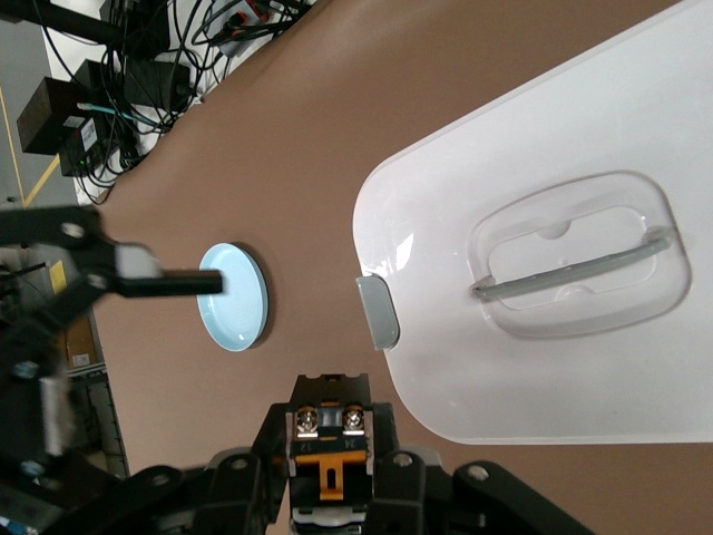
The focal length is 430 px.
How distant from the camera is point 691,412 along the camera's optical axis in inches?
9.67

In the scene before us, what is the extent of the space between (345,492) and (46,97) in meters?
1.107

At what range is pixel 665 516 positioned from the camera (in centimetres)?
35.5

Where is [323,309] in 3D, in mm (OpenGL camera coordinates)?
(-50, -56, -606)

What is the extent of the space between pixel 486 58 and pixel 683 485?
42.4 cm

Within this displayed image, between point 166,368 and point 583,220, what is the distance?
0.881 metres

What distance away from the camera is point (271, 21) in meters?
0.617

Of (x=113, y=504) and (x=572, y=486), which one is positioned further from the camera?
(x=572, y=486)

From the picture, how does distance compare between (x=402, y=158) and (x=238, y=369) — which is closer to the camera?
(x=402, y=158)

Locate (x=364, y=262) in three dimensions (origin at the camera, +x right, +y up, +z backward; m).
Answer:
(0.005, 0.006, -0.371)

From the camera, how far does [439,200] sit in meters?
0.328

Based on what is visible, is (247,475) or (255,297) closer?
(247,475)

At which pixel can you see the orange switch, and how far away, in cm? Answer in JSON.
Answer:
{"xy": [331, 459], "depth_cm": 13.2}

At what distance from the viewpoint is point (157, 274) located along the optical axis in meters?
0.230

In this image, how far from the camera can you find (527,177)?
0.944 ft

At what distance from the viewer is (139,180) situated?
0.909m

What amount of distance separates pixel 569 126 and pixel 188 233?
0.706m

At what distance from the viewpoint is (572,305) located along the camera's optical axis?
279 millimetres
